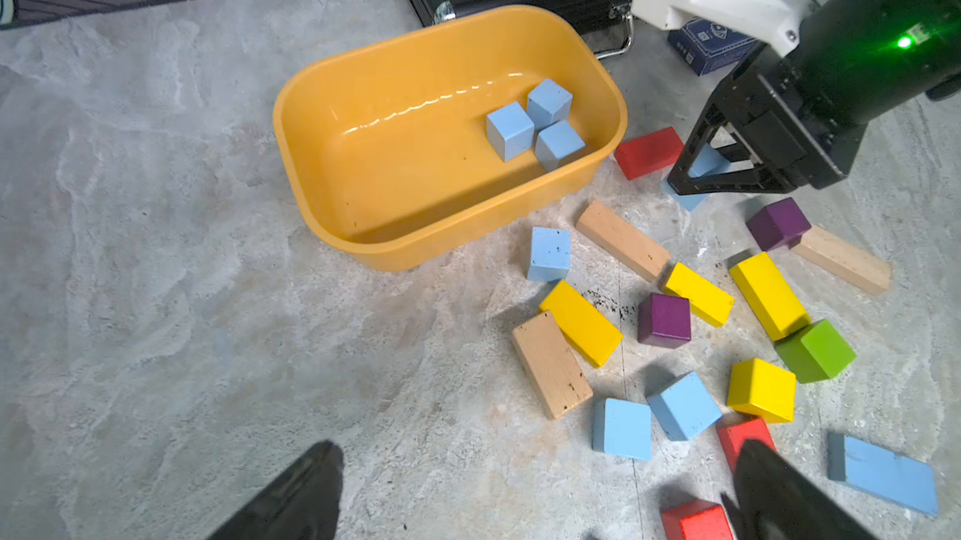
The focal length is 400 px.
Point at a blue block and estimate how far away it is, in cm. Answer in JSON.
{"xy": [876, 470], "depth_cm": 26.4}
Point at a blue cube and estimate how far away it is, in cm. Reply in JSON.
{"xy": [507, 123], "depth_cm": 33.4}
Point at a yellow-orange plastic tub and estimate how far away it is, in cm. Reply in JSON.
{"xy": [401, 181], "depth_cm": 33.5}
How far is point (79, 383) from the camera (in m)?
0.26
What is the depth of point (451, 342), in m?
0.29
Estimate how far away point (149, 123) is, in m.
0.34
